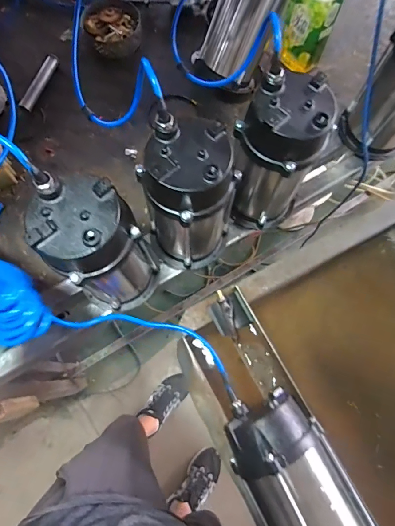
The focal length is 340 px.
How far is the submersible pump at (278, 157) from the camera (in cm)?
55.8
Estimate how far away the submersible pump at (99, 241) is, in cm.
50.8
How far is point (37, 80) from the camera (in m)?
0.742
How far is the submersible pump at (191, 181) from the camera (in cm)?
52.9
